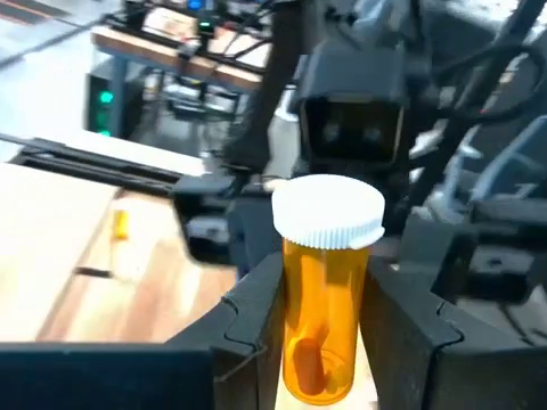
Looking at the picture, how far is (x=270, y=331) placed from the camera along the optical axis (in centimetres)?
7.0

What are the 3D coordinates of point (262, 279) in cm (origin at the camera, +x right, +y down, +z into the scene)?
(-0.2, 1.7, 8.6)

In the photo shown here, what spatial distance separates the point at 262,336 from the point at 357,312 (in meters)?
0.041

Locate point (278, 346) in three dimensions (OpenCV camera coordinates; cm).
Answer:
(0.1, 3.4, 8.7)

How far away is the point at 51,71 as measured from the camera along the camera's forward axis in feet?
9.668

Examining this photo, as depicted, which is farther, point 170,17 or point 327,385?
point 170,17

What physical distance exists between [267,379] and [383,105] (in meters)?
0.129

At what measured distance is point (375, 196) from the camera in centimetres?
9.5

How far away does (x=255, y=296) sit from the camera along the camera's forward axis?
0.076m

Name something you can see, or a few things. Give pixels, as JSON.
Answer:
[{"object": "see-through orange plastic white-capped bottle", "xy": [323, 298]}]

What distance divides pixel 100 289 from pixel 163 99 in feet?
7.941

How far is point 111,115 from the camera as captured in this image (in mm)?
1689

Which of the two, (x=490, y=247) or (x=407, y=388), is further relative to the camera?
(x=490, y=247)

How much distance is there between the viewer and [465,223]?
180 millimetres

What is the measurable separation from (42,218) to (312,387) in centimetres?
36.8

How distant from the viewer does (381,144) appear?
170mm

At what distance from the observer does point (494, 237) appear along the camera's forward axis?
0.563 feet

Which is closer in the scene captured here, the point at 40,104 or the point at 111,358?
the point at 111,358
